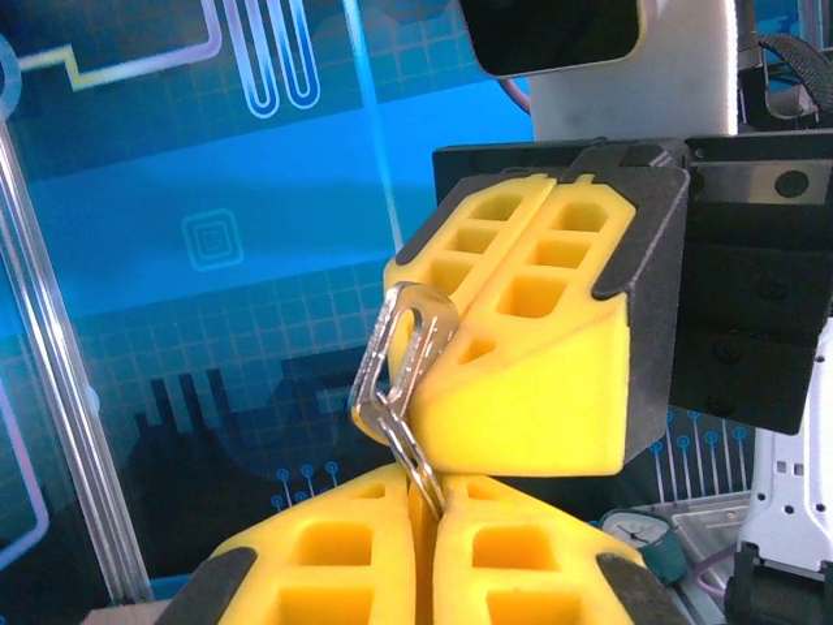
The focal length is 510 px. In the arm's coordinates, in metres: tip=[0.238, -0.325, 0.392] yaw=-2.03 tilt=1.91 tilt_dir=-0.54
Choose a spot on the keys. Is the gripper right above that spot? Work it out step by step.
Keys: at (414, 458)
Where the gripper would land: (423, 497)
Gap right in the image ≈ 0.001 m
Gap up in the image ≈ -0.012 m, ignoring height (the point only appears above the landing spot because of the viewpoint)
Image right, in the arm's axes = (cos(yaw), sin(yaw)) = (cos(-2.03), sin(-2.03)) = (-0.443, -0.896)
Image up, in the arm's axes = (-sin(yaw), cos(yaw)) = (0.896, -0.443)
Move = gap right × image right + gap up × image up = 0.001 × (-0.443, -0.896) + (-0.012) × (0.896, -0.443) = (-0.011, 0.004) m
Target = tip + move = (0.238, -0.325) + (-0.011, 0.004) = (0.227, -0.321) m
Length of the move = √((-0.011)² + 0.004²) = 0.012 m
Lined up (within 0.02 m)? 0.012 < 0.02, so yes
